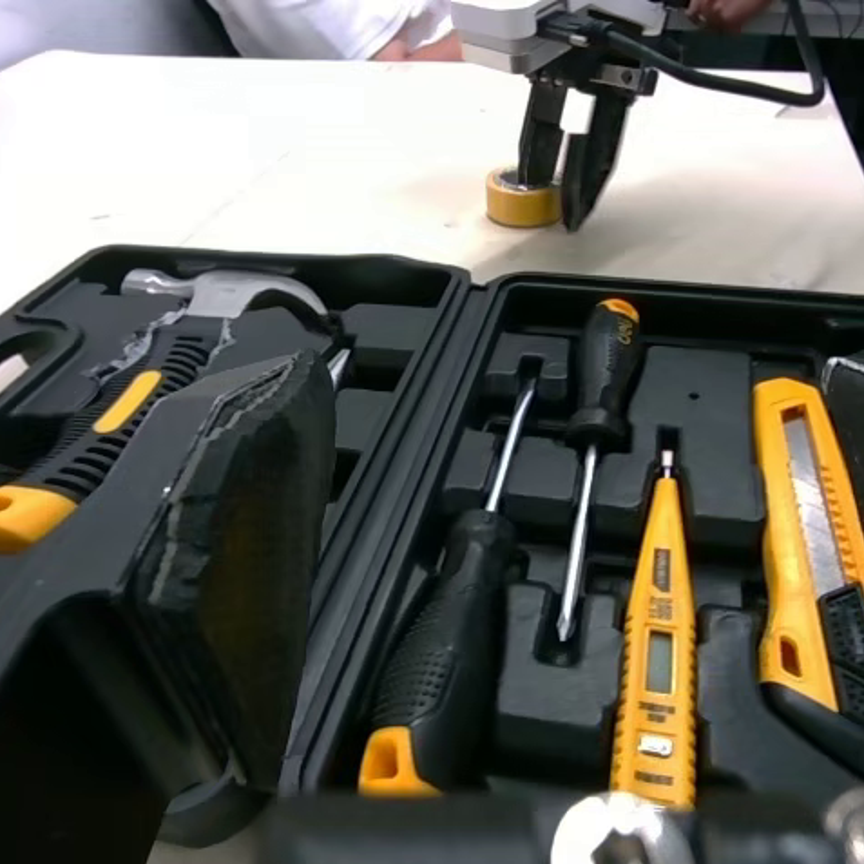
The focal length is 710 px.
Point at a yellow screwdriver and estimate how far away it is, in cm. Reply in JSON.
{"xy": [652, 765], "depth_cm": 15.7}
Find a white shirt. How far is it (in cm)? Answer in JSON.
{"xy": [267, 28], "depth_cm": 97.5}
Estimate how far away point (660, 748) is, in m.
0.159
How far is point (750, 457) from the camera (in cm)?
23.0
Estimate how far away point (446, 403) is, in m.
0.242
